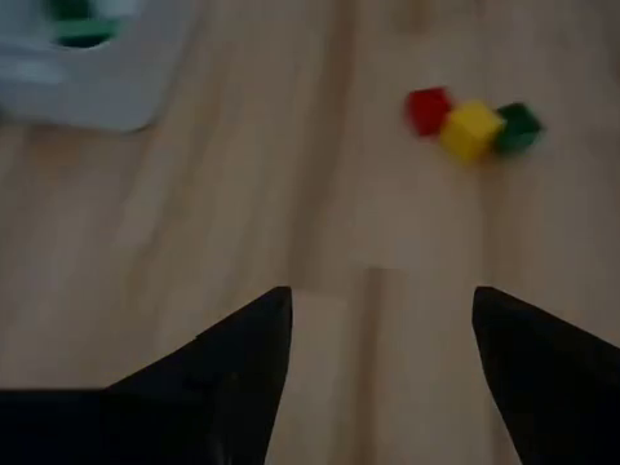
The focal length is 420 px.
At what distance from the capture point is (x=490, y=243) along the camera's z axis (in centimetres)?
29.0

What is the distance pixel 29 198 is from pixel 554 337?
1.122ft

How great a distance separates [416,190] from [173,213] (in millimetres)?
177

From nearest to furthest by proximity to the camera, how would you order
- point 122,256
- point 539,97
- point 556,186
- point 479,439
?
1. point 479,439
2. point 122,256
3. point 556,186
4. point 539,97

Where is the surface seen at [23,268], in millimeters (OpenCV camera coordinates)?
(-183, 23, 286)

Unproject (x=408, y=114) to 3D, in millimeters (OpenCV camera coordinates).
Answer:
(82, -98, 339)

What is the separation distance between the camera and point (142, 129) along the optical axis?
339mm

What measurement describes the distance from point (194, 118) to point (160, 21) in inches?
2.80

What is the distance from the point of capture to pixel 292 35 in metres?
0.392

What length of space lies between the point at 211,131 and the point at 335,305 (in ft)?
0.564

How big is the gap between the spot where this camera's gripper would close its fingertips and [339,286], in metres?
0.170

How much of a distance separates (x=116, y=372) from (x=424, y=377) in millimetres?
182

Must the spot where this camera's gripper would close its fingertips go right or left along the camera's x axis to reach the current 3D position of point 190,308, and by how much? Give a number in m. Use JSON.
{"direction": "left", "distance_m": 0.095}

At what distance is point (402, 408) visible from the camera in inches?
9.47

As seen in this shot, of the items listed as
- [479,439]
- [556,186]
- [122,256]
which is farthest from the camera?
[556,186]

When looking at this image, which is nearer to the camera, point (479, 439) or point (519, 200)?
point (479, 439)

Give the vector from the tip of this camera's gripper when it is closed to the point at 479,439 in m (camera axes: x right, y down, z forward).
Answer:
(0.078, 0.100, 0.124)

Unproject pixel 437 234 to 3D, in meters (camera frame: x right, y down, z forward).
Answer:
(0.092, 0.001, 0.294)

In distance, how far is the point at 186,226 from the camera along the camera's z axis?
29.9 cm

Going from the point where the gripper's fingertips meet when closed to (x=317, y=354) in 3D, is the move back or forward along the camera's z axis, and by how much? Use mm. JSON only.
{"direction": "forward", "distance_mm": 149}

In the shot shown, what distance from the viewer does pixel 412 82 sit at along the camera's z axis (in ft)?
1.195

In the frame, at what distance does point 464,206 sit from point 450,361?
0.117 m

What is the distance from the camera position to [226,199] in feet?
1.013

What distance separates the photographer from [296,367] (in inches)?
9.97

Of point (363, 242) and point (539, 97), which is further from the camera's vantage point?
point (539, 97)

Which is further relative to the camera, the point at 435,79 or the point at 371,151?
the point at 435,79

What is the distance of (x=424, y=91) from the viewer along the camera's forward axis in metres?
0.331
